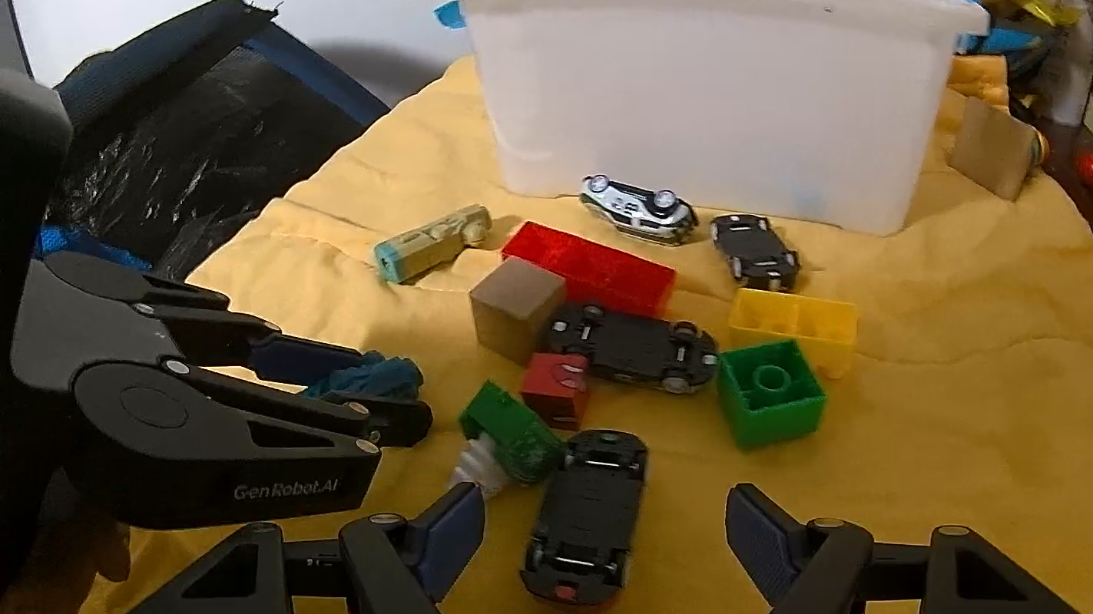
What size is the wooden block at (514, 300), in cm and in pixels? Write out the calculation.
Physical size ≈ 4.0 cm
Endpoints: (488, 347), (535, 265)
Size in the image = √((535 − 488)² + (347 − 265)²) = 95 px
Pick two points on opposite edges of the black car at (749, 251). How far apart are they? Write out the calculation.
Physical size ≈ 3.8 cm
Endpoints: (719, 250), (797, 254)
Size in the image = √((797 − 719)² + (254 − 250)²) = 78 px
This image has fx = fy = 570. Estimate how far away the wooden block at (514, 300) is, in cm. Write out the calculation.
Depth = focal length × physical size / size in the image = 570 × 4.0 / 95 = 24.0 cm
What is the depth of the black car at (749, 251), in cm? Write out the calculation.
Depth = focal length × physical size / size in the image = 570 × 3.8 / 78 = 27.8 cm
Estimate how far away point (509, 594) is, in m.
0.170
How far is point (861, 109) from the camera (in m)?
0.244
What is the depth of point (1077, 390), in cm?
19.9
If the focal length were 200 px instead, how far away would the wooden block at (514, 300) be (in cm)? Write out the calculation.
Depth = focal length × physical size / size in the image = 200 × 4.0 / 95 = 8.4 cm
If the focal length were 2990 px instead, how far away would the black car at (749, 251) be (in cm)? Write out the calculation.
Depth = focal length × physical size / size in the image = 2990 × 3.8 / 78 = 145.7 cm
